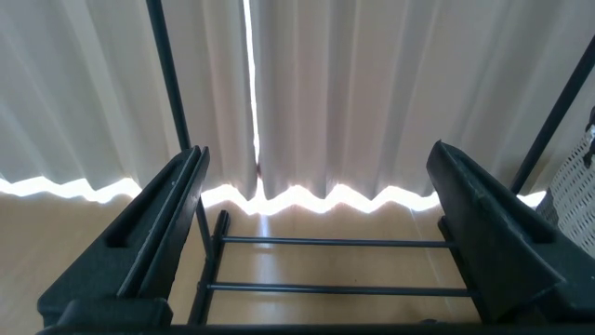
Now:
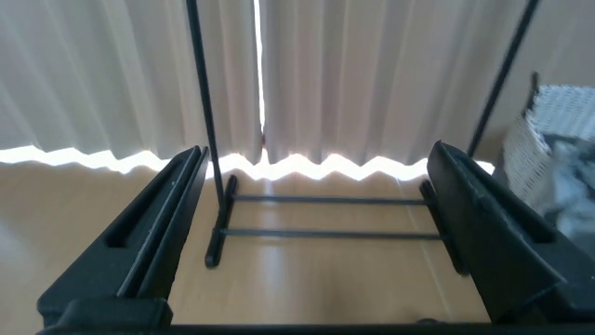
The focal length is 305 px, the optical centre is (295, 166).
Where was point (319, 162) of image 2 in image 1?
[323, 196]
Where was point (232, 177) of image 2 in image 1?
[223, 212]
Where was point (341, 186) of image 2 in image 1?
[349, 222]
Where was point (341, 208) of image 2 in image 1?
[349, 252]
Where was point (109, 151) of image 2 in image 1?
[84, 179]
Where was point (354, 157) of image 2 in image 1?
[364, 189]
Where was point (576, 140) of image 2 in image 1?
out of view
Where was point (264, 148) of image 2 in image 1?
[259, 179]
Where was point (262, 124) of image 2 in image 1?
[257, 151]
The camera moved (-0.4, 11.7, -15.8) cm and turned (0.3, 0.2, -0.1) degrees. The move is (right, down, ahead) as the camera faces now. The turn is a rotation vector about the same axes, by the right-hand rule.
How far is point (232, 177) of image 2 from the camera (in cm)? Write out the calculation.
Match in image 1: (223, 212)
Lens distortion: small
With the camera's turn undone = (223, 212) rotated by (-0.3, -0.2, 0.1) degrees = (222, 214)
Disparity in y = 214 - 177 = 37 px
Pixels from centre = 214 - 166 = 48 px
Depth = (focal length · move down - pixels from centre · move ahead) / disparity = (305 · 11.7 - 48 · (-15.8)) / 37 = (3568.5 - (-758.4)) / 37 = 4326.9 / 37 = 116.9 cm
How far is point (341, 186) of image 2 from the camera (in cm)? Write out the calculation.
Match in image 1: (349, 222)
Lens distortion: small
With the camera's turn undone = (349, 222) rotated by (-0.3, -0.2, 0.1) degrees = (348, 224)
Disparity in y = 224 - 186 = 38 px
Pixels from centre = 224 - 166 = 58 px
Depth = (focal length · move down - pixels from centre · move ahead) / disparity = (305 · 11.7 - 58 · (-15.8)) / 38 = (3568.5 - (-916.4)) / 38 = 4484.9 / 38 = 118.0 cm
